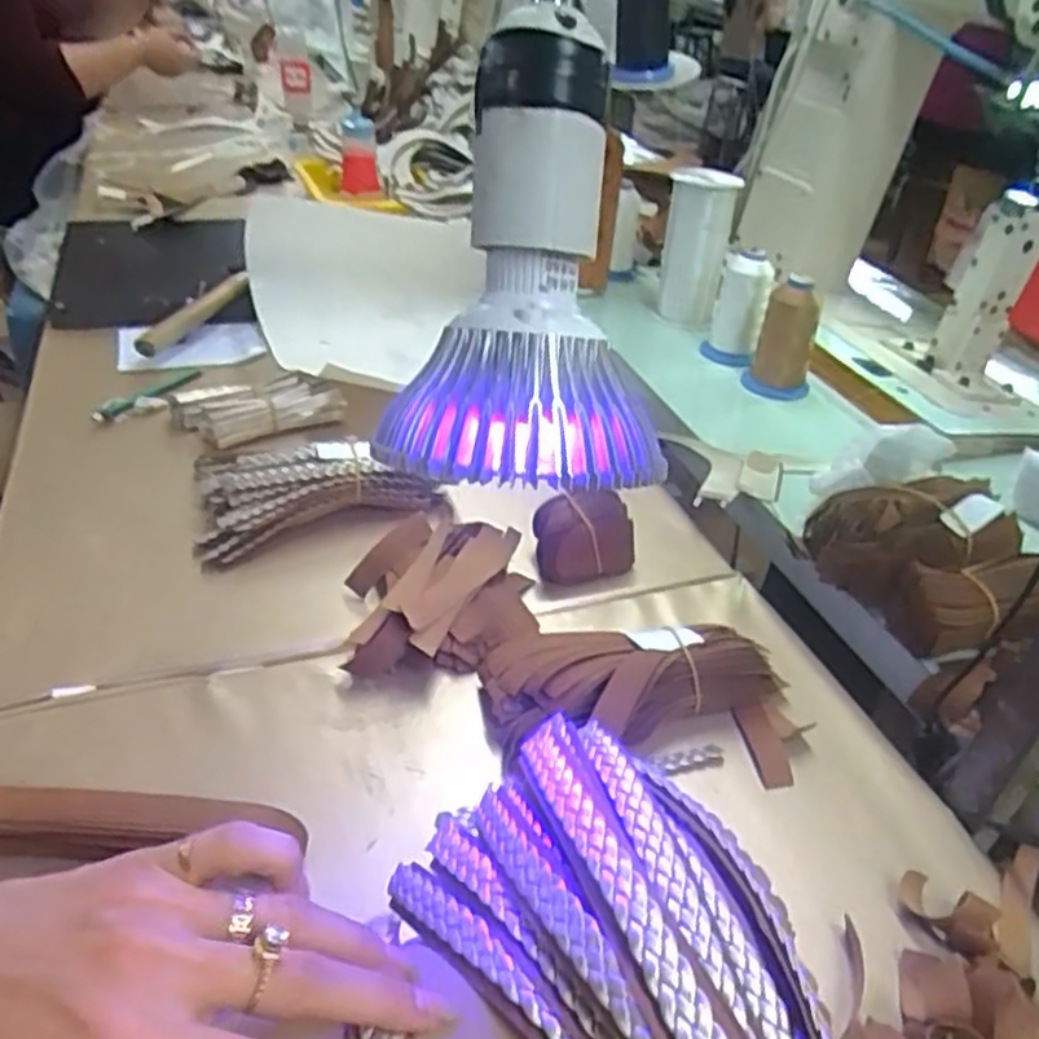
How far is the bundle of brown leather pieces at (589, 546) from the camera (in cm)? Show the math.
Edge pixels: (534, 538), (634, 538)
True size ≈ 7.8 cm
Apparent size = 634 - 534 = 100 px
Focal length ≈ 830 px
Depth = focal length × true size / apparent size = 830 × 7.8 / 100 = 64.7 cm
